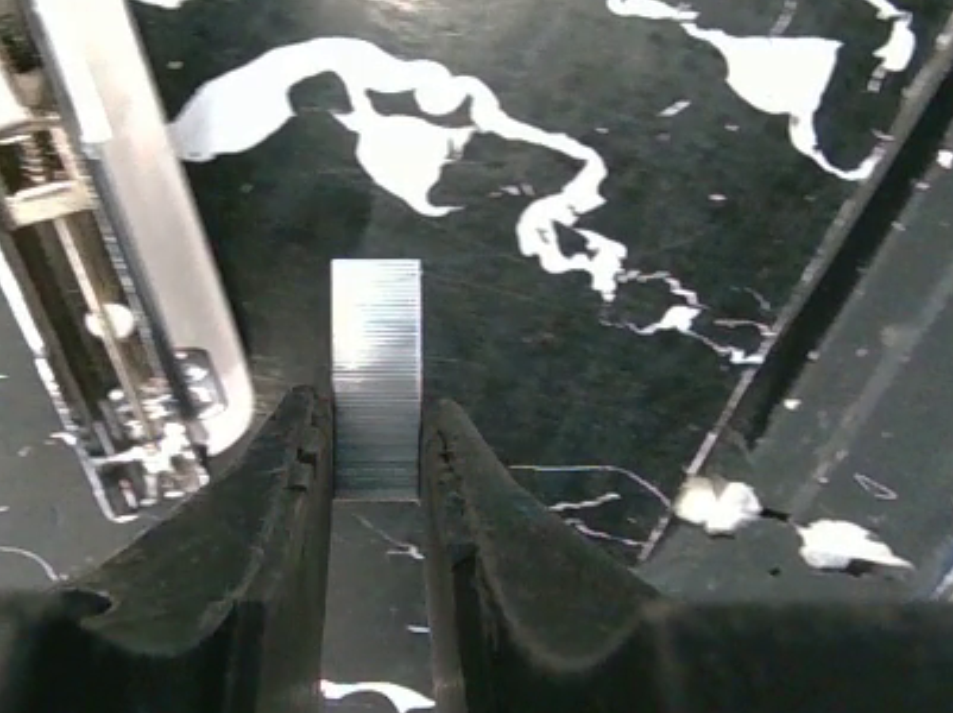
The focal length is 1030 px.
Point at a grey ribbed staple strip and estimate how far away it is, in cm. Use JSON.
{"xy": [376, 284], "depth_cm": 14.2}
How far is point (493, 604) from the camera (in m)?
0.07
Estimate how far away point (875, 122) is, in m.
0.17
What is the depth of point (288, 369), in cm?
17.6
